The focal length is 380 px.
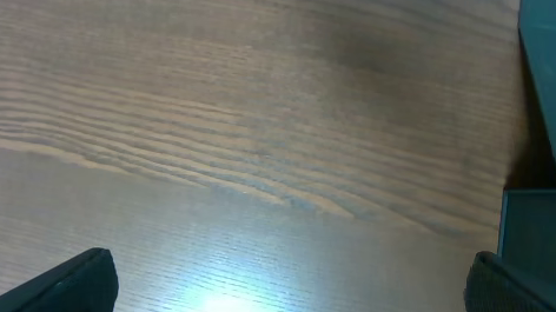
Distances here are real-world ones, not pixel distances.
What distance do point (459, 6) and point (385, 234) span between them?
0.24 metres

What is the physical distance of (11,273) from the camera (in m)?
0.37

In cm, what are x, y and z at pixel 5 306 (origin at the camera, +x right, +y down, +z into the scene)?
(-4.6, 2.5, 6.6)

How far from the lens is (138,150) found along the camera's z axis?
371mm

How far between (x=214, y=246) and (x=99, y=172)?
13.2cm

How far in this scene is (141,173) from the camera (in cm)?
36.9

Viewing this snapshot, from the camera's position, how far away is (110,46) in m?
0.38

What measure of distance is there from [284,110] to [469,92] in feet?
0.59

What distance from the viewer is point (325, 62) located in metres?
0.37

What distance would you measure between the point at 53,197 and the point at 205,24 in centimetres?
22.3

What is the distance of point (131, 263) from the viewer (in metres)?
0.36

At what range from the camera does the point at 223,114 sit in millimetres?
370

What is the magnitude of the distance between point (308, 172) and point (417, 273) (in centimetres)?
13.5

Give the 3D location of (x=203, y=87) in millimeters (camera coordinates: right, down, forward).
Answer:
(-73, -67, 374)

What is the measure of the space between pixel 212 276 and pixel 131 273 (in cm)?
7.6

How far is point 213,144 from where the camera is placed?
1.208 feet

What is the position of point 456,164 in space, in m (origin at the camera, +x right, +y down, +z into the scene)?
(0.168, 0.008, 0.355)

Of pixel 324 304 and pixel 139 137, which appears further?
pixel 139 137

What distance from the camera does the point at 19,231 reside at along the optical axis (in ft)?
1.22
